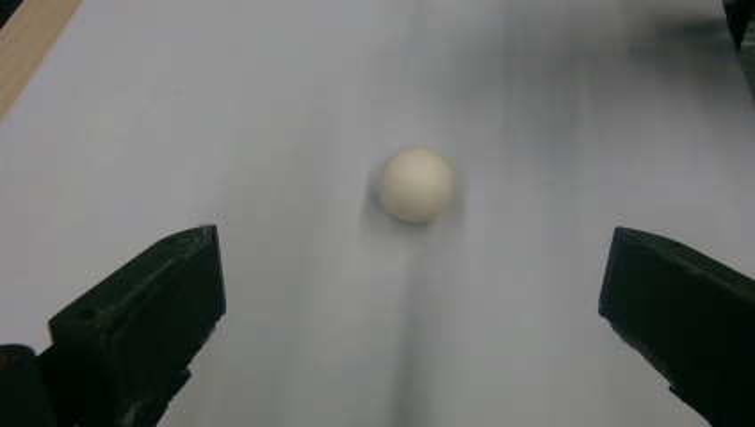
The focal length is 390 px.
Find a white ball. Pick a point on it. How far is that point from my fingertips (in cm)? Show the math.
Where the fingertips would meet: pixel (410, 239), depth ≈ 11.4 cm
White ball: pixel (415, 185), depth ≈ 19.1 cm
Ahead = object depth − fingertip depth = 19.1 − 11.4 = 7.7 cm
Right of the fingertips ≈ 0.9 cm
Down from the fingertips ≈ -2.1 cm
Straight-line distance = √(ahead² + right² + down²) = √(7.7² + 0.9² + (-2.1)²) = 8.0 cm
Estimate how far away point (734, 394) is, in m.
0.061
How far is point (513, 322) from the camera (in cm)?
19.4
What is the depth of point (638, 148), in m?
0.230
